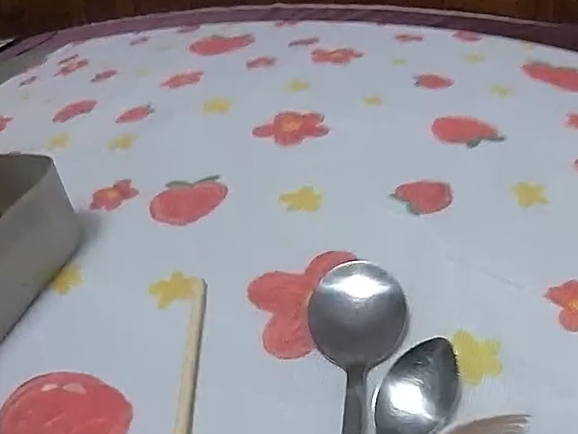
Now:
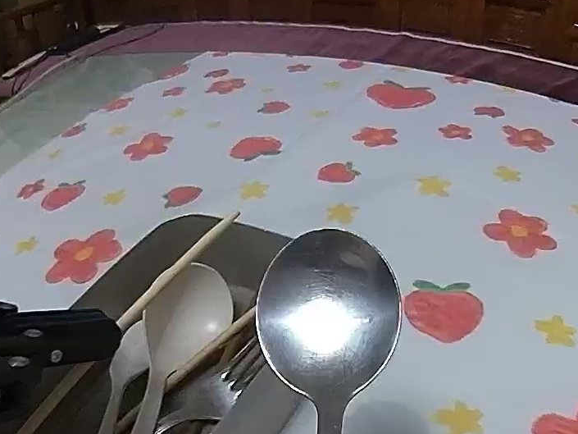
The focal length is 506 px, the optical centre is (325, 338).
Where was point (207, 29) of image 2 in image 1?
[92, 29]
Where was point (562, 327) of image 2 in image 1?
[310, 196]
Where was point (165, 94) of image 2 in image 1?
[21, 84]
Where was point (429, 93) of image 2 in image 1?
[250, 38]
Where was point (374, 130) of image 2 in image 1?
[183, 75]
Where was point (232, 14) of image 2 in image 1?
[118, 12]
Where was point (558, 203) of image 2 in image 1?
[346, 100]
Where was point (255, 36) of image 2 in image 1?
[134, 29]
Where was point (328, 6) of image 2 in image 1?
out of view
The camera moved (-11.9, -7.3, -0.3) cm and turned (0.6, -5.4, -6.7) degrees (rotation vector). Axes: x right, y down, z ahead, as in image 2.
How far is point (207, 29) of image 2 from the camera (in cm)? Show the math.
Match in image 1: (92, 29)
Lens distortion: too large to triangulate
Depth: about 125.7 cm
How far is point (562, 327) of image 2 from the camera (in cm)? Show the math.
Match in image 1: (310, 196)
Lens distortion: too large to triangulate
Depth: about 29.1 cm
